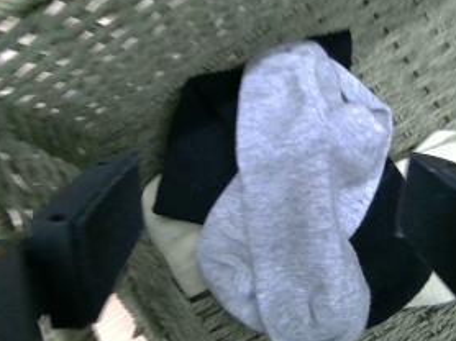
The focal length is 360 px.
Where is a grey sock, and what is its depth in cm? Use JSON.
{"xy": [286, 215], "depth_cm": 15.5}
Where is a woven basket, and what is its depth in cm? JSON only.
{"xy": [43, 90], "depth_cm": 14.8}
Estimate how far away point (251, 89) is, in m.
0.174
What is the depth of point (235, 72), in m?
0.197
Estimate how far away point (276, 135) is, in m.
0.162
